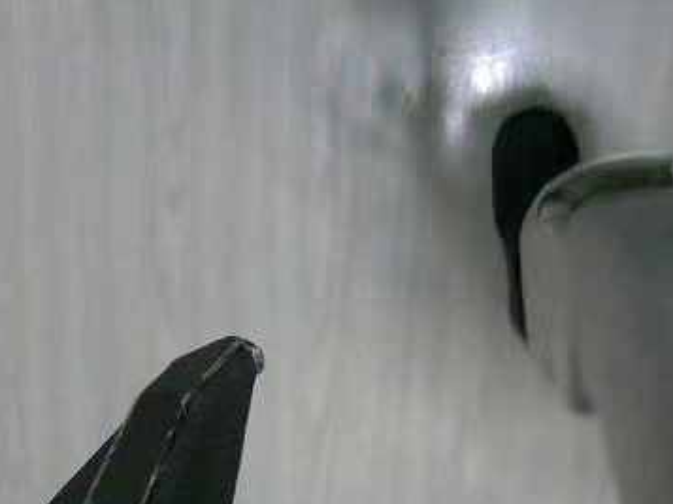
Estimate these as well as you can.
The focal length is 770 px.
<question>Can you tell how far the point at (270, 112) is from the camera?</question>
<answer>61.7cm</answer>
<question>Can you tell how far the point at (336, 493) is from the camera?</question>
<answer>69.0cm</answer>
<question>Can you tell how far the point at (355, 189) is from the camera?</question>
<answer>62.4cm</answer>
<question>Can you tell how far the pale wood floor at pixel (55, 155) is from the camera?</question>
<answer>65.6cm</answer>
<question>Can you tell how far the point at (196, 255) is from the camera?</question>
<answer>65.5cm</answer>
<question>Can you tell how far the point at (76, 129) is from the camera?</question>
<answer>64.5cm</answer>
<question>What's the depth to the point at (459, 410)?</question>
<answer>65.2cm</answer>
